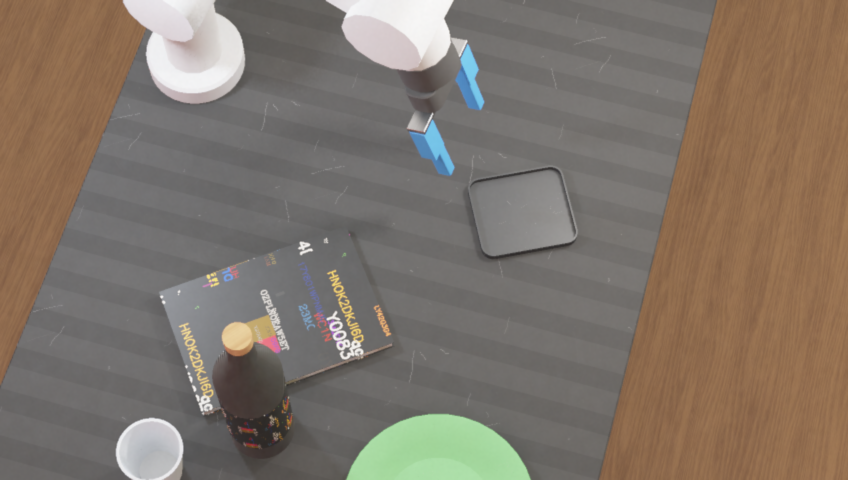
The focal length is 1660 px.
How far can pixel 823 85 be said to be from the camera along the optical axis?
2964 mm

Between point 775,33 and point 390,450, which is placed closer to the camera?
point 390,450

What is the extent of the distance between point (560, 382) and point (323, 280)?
1.019 ft

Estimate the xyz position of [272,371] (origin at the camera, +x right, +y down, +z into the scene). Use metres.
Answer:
(-0.160, 0.139, 1.762)

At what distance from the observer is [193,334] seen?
198.5 cm

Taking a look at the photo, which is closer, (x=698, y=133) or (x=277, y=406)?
(x=277, y=406)

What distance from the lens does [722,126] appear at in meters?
2.929

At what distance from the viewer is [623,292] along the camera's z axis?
6.642 feet

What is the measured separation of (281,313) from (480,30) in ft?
1.550

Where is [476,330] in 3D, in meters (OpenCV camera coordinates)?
(0.063, 0.109, 2.004)

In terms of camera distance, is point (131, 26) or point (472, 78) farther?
point (131, 26)

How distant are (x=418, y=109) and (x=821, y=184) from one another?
1.210 meters

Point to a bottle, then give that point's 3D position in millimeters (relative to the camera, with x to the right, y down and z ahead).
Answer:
(253,394), at (-180, 163, 1755)

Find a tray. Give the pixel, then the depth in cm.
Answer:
(522, 212), 206.5 cm

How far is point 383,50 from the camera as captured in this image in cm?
178.6

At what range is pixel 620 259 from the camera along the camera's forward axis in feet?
6.701

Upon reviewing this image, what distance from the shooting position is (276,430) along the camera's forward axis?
1.866 m

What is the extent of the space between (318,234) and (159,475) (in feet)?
1.164

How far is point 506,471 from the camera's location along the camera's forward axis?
75.47 inches
